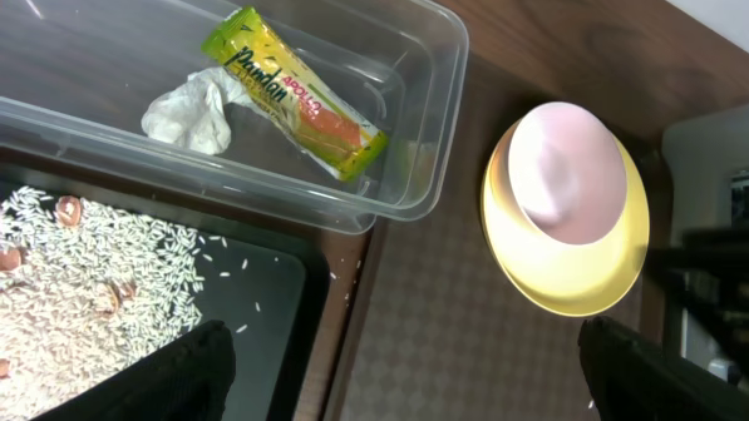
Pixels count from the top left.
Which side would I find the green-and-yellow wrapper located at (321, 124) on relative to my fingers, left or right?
left

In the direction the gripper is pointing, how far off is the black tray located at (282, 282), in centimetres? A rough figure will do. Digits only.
16

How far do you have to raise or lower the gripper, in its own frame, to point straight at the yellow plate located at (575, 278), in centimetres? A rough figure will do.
down 16

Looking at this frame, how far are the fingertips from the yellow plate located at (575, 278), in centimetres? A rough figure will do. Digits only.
32

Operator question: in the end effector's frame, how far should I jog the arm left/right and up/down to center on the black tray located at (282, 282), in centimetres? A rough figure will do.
left 9 / down 11

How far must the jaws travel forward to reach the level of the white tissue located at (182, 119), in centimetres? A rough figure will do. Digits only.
17

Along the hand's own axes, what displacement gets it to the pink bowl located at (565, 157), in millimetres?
right 149 / down 62 / forward 287

